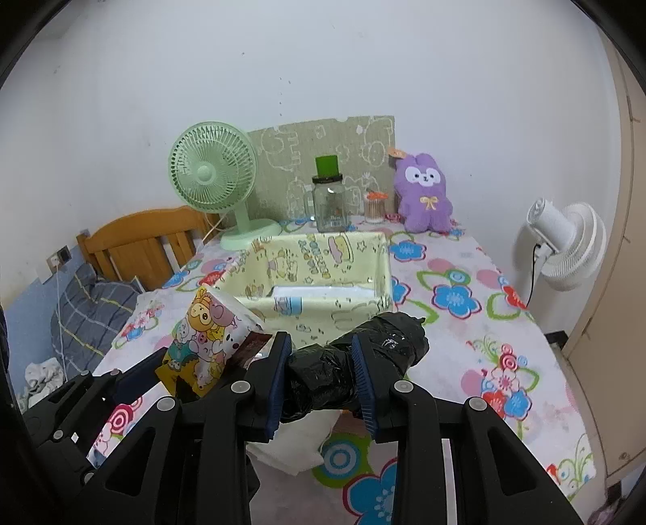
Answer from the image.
Q1. Camera-to-pixel (170, 113) range? (in mm) No need to be exact. Use a full sentence.
A1. Relative to the camera, pixel (170, 113) sits at a depth of 560 millimetres.

Q2. Please verify whether the lens is less than 200 millimetres from pixel (192, 80). Return a boolean.
A2. False

Q3. Say which is more distant from the camera: pixel (284, 80) or pixel (225, 409). Use a full sentence.
A3. Of pixel (284, 80) and pixel (225, 409), the more distant from the viewpoint is pixel (284, 80).

